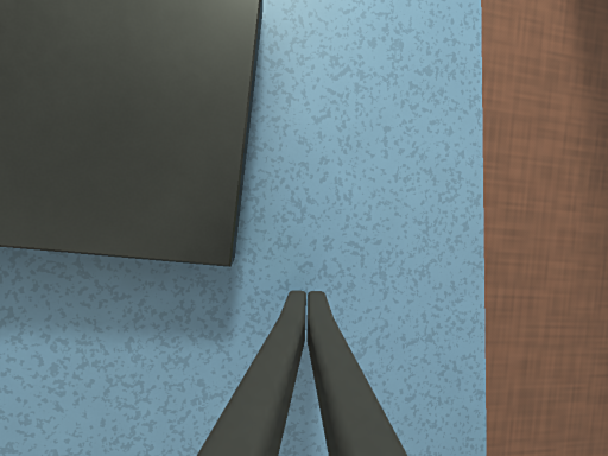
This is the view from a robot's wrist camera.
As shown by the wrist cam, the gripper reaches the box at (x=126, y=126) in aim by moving up.
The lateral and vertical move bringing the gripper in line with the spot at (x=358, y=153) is 3 centimeters right and 7 centimeters up.
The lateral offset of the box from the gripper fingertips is 7 centimeters left.
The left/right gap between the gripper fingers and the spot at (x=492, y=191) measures 10 centimeters right.
